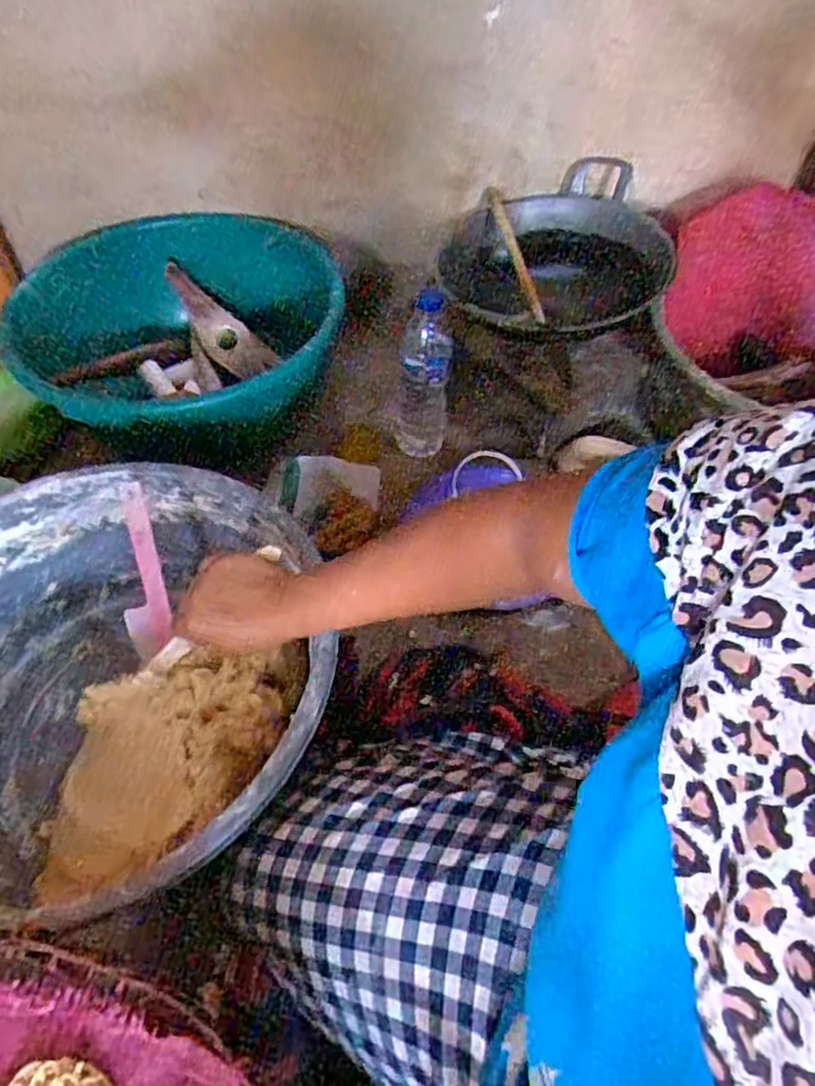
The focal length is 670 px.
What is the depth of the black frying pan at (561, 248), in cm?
90.2
